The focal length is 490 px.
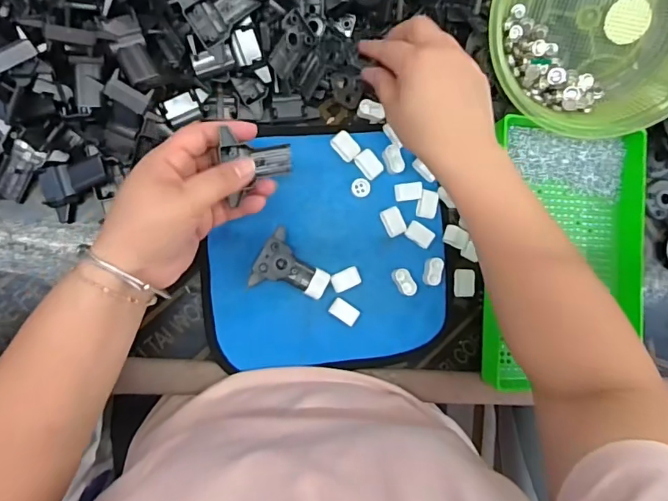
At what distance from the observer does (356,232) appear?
44.8cm

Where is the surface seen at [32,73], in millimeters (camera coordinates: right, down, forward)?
(-222, -130, 360)

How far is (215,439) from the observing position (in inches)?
12.84

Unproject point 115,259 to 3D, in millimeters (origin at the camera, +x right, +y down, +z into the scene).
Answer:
(-134, 5, 300)

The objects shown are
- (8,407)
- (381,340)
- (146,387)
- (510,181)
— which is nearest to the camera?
(8,407)

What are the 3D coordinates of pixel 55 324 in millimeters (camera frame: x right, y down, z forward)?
(-167, 44, 294)

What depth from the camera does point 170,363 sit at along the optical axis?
16.39 inches

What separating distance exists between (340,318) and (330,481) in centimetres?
18.0

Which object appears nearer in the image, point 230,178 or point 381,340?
point 230,178

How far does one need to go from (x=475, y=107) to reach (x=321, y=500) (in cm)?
27.5

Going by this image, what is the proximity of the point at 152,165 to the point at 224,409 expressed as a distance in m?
0.191

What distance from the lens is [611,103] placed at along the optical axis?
0.461 metres

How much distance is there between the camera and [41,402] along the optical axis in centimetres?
29.5

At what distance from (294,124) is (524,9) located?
0.234 metres

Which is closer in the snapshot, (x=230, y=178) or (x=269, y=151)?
(x=230, y=178)

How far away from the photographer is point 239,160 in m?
0.327

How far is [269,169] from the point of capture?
1.244 ft

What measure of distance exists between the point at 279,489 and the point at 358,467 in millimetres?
46

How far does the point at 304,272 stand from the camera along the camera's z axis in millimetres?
428

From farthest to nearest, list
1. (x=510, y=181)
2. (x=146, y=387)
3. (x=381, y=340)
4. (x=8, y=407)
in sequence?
(x=381, y=340), (x=146, y=387), (x=510, y=181), (x=8, y=407)

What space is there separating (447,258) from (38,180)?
14.15 inches

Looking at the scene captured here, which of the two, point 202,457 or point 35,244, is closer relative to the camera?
point 202,457

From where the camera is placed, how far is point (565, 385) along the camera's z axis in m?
0.338
